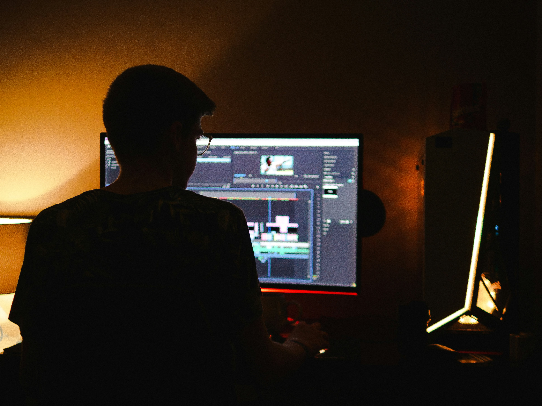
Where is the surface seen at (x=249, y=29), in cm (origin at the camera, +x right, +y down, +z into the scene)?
(-7, -61, 132)

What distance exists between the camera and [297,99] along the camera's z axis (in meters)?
1.31

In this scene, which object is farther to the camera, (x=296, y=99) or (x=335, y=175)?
(x=296, y=99)

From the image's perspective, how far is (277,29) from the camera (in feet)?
4.30

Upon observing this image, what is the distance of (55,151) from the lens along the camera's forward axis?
141 cm

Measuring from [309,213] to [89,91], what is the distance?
967mm

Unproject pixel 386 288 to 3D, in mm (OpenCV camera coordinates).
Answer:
(396, 293, 1284)

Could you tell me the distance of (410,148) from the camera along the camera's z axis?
4.14ft

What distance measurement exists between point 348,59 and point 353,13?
0.16 metres

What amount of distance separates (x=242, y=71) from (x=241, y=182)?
1.61 feet

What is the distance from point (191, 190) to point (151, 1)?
797mm

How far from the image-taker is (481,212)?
917 mm

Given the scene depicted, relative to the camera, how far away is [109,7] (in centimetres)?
138

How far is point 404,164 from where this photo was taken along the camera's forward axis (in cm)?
127

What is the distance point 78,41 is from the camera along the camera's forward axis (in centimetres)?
139

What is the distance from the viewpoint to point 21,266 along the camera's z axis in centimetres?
102

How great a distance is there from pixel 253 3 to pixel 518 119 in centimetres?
96

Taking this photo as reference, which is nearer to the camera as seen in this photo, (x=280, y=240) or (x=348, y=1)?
(x=280, y=240)

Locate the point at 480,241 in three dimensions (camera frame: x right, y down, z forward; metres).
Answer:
(0.51, 0.09, 0.91)

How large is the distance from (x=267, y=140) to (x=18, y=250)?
88cm

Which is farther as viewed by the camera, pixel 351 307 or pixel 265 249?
pixel 351 307
